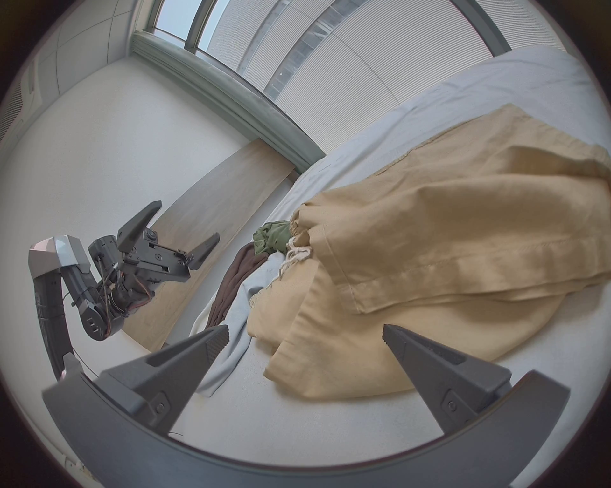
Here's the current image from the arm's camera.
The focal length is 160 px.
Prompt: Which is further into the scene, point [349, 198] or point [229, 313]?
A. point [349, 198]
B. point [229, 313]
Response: B

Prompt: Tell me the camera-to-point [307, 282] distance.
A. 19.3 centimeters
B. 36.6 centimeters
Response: A

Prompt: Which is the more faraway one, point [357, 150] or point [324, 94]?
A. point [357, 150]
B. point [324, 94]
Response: B

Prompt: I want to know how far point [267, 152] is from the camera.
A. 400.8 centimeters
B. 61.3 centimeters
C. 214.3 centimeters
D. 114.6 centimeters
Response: D

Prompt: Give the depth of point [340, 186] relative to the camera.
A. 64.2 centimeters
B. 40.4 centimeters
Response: B

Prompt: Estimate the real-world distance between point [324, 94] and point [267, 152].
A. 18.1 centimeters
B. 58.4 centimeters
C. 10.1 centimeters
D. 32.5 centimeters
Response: B

